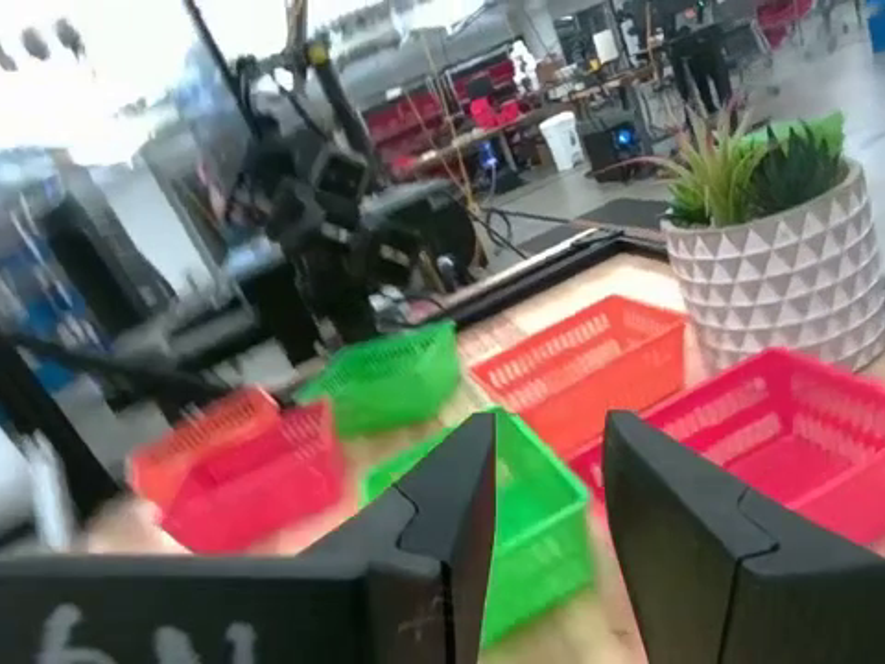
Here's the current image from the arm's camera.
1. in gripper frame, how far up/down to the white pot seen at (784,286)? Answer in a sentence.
Move 0.050 meters down.
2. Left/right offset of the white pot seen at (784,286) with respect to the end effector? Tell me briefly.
Approximately 0.180 meters right.
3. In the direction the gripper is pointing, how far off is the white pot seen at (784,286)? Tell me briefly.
0.276 meters ahead.
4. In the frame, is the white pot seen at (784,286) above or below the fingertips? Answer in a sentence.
In the frame, the white pot seen at (784,286) is above the fingertips.
